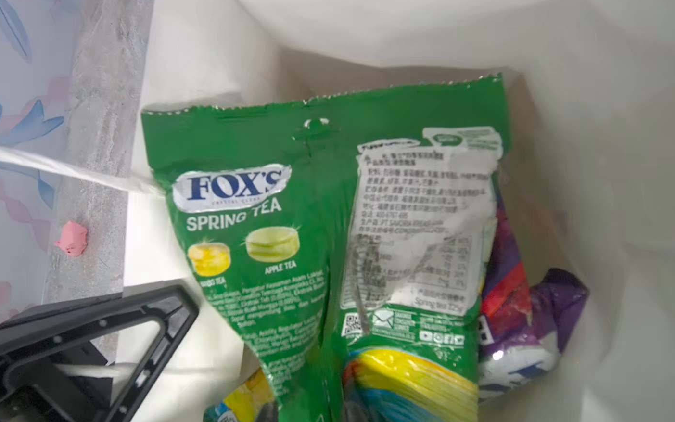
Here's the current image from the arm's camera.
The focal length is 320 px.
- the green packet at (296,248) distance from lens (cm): 11
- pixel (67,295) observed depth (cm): 46
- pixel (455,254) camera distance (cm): 11
